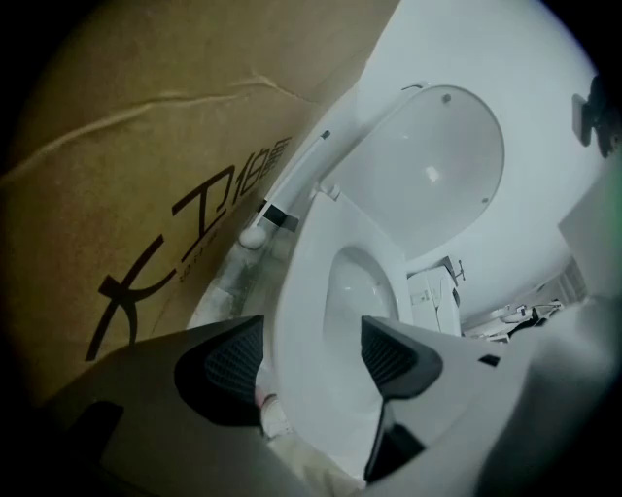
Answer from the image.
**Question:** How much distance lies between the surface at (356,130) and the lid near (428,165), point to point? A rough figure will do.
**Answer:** approximately 27cm

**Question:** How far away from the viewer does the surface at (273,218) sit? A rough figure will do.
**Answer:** approximately 69cm

